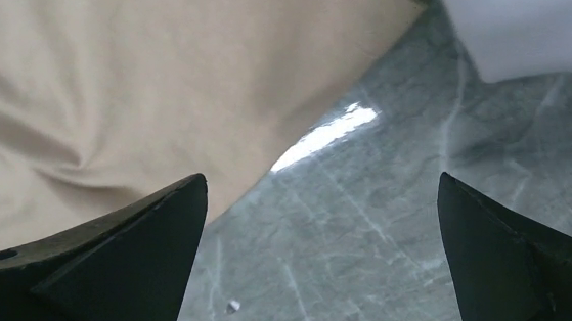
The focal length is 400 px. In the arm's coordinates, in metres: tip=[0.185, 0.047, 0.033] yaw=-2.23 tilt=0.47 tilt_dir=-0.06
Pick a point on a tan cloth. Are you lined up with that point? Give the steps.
Tan cloth: at (181, 30)
Going straight down, the gripper lands at: (340, 150)
Offset right in the image ≈ -0.069 m
Offset up in the image ≈ 0.048 m
Image right, in the arm's axes = (cos(yaw), sin(yaw)) = (cos(-2.23), sin(-2.23)) = (-0.612, -0.790)
Image up, in the arm's axes = (-sin(yaw), cos(yaw)) = (0.790, -0.612)
Move = offset right × image right + offset up × image up = -0.069 × (-0.612, -0.790) + 0.048 × (0.790, -0.612) = (0.080, 0.025) m
New position = tip + move = (0.185, 0.047) + (0.080, 0.025) = (0.265, 0.072) m
Distance to move = √(0.080² + 0.025²) = 0.084 m
Lined up (within 0.02 m)? 0.084 ≥ 0.02, so no
